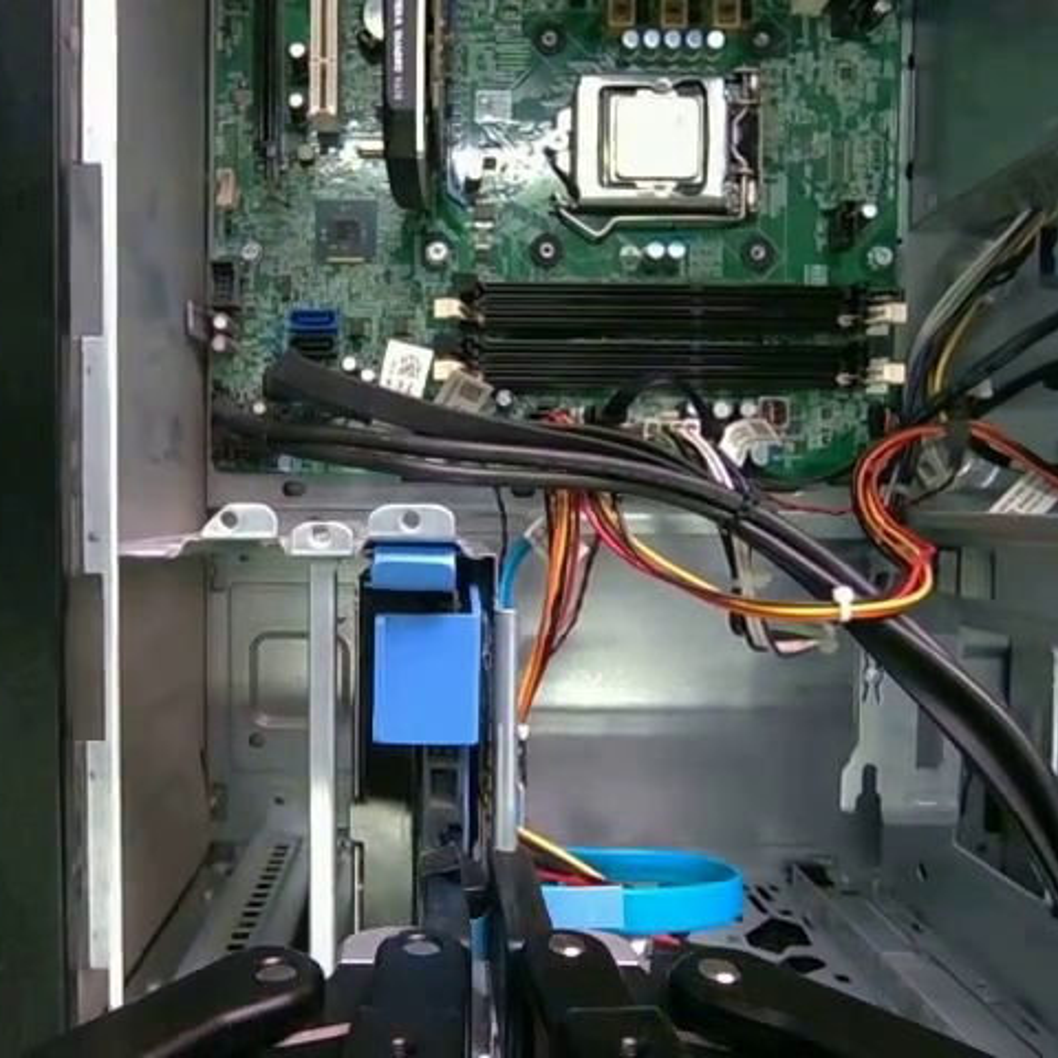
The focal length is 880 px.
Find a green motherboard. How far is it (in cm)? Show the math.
Position in the image: (309, 232)
Edges: (214, 202), (895, 202)
Size in pixels = 895 - 214 = 681 px
Real size ≈ 24.4 cm
Depth = focal length * real size / size in pixels = 880 * 24.4 / 681 = 31.5 cm
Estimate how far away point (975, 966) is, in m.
0.265
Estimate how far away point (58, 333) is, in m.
0.157
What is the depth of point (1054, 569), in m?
0.231
